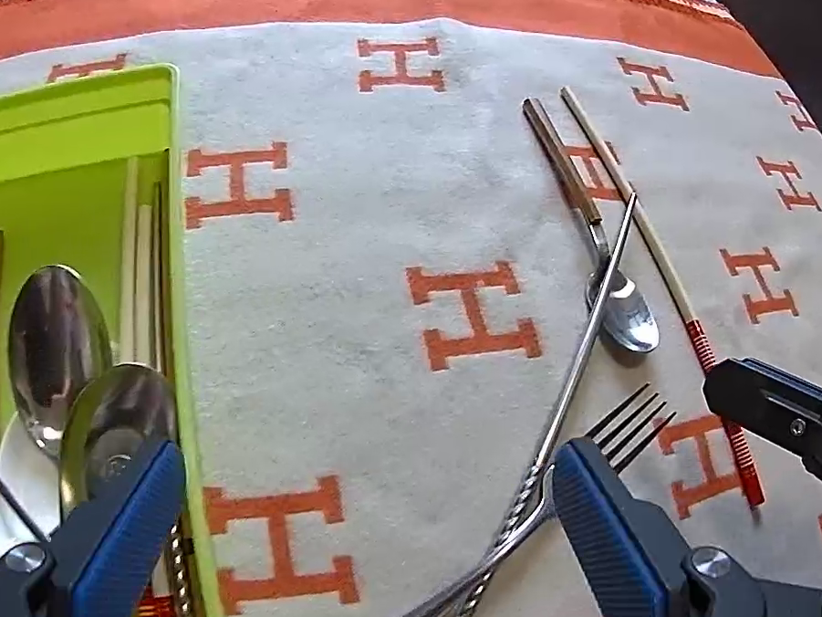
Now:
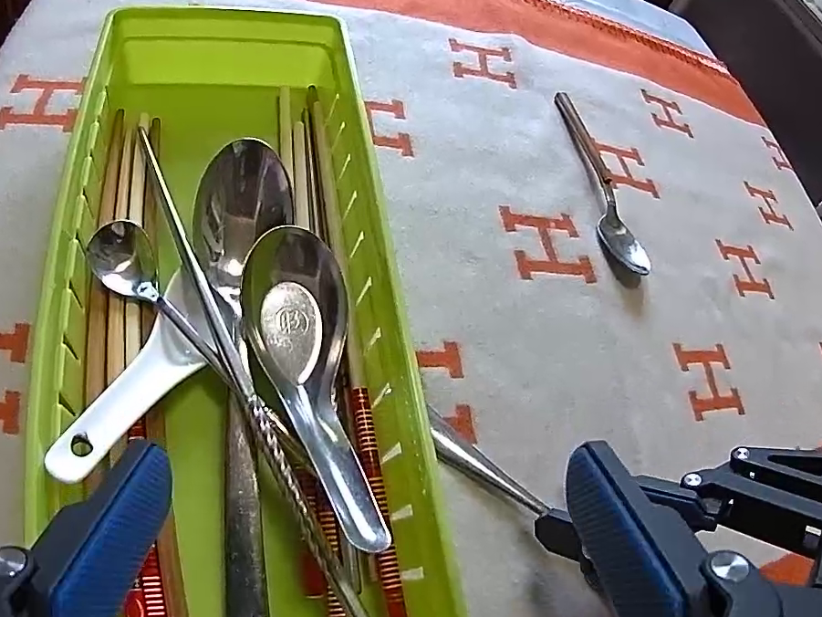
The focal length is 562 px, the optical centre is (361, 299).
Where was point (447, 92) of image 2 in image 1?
[350, 116]
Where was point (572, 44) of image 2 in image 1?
[526, 14]
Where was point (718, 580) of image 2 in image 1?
on the gripper
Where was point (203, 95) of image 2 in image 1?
[52, 186]
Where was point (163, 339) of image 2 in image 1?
out of view
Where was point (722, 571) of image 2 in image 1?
on the gripper
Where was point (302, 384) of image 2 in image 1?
hidden
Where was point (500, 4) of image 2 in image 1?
out of view
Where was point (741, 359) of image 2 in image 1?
hidden
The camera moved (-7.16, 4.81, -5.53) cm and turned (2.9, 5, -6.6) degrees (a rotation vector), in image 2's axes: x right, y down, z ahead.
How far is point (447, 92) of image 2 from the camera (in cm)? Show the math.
In image 1: (350, 116)
Lens distortion: too large to triangulate
Estimated depth ≈ 31.9 cm
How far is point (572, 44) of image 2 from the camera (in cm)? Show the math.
In image 1: (526, 14)
Lens distortion: too large to triangulate
Estimated depth ≈ 40.1 cm
